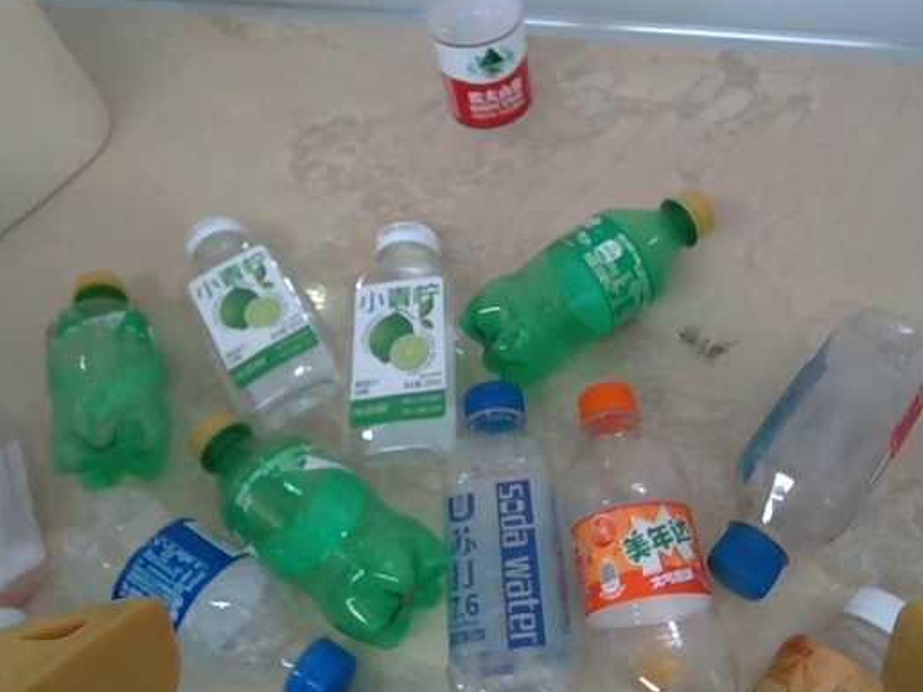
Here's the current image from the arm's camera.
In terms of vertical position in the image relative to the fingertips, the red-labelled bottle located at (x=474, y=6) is further up.
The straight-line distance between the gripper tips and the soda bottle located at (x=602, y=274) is 11.9 inches.
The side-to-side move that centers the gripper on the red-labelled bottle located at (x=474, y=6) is 1.4 inches left.
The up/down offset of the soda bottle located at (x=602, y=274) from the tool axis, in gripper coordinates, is 1.9 inches down.
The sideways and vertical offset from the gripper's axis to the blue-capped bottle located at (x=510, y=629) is 0.3 inches left and 6.0 inches down.
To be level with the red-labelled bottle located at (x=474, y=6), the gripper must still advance 16.5 inches.
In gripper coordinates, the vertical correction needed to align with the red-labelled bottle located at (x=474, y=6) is 3.2 inches up.
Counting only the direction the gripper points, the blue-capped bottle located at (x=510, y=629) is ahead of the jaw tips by 5.8 inches.
